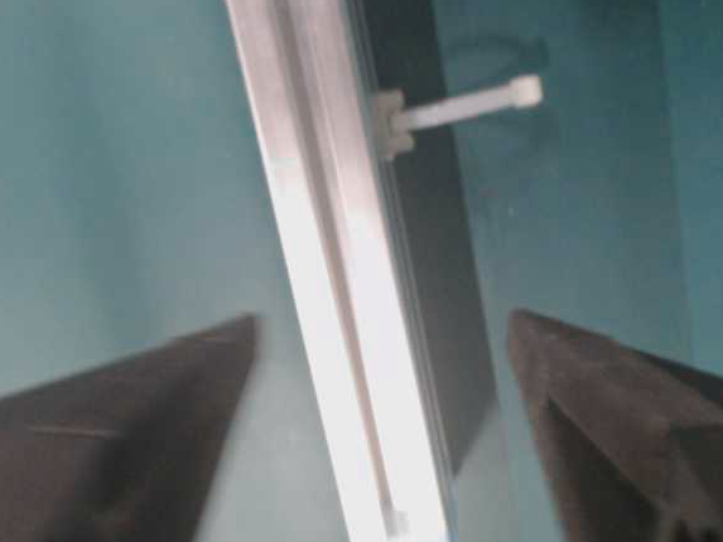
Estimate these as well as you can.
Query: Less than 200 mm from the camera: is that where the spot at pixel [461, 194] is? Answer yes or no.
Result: no
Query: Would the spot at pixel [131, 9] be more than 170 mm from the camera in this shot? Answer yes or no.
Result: yes
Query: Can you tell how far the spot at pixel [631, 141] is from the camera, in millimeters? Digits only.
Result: 256
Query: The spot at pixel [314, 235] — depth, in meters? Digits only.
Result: 0.217
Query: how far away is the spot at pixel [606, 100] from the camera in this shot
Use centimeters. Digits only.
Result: 25.4
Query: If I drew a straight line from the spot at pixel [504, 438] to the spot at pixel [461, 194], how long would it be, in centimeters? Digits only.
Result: 8.8
